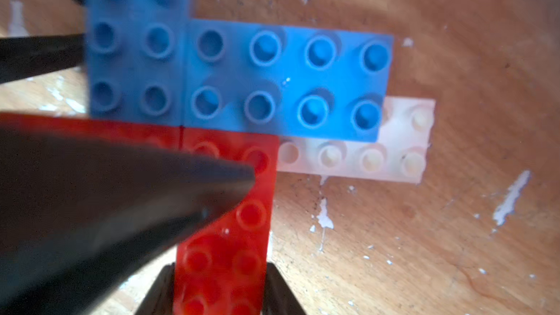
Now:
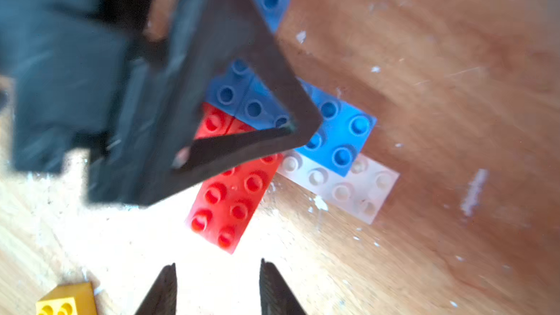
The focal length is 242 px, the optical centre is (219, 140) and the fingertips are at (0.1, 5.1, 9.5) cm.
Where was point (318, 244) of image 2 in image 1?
[321, 266]
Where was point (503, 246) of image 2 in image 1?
[533, 255]
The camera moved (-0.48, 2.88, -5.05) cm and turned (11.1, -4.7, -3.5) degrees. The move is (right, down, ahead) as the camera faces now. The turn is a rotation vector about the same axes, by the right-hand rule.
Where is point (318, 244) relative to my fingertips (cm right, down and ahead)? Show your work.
In image 1: (321, 266)
Lens distortion: small
Without the rotation = (321, 266) rotated by (-11.1, 4.7, 3.5) degrees = (351, 349)
Disparity in y = 349 − 244 = 105 px
Pixels from centre = 349 − 140 = 209 px
Depth = (focal length × move down − pixels from centre × move ahead) / disparity = (242 × 2.88 − 209 × (-5.05)) / 105 = (696.96 − (-1055.45)) / 105 = 1752.41 / 105 = 16.7 cm
Right of the camera ≈ 6.9 cm
Down from the camera ≈ 6.7 cm
From the fingertips = (right, down, depth) − fingertips = (6.9, 6.7, 16.7) − (0.1, 5.1, 9.5) = (6.8, 1.6, 7.2) cm
Would closing now pinch that exact spot? no
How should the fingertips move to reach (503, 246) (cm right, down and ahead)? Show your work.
In image 1: (533, 255)
Lens distortion: small
Without the rotation = (533, 255) rotated by (-11.1, 4.7, 3.5) degrees = (636, 368)
Disparity in x = 636 − 503 = 133 px
Pixels from centre = 636 − 219 = 417 px
Depth = (focal length × move right − pixels from centre × move ahead) / disparity = (242 × (-0.48) − 417 × (-5.05)) / 133 = (-116.16 − (-2105.85)) / 133 = 1989.69 / 133 = 15.0 cm
Right of the camera ≈ 17.7 cm
Down from the camera ≈ 6.1 cm
From the fingertips = (right, down, depth) − fingertips = (17.7, 6.1, 15.0) − (0.1, 5.1, 9.5) = (17.6, 1.0, 5.5) cm
Would closing now pinch that exact spot? no
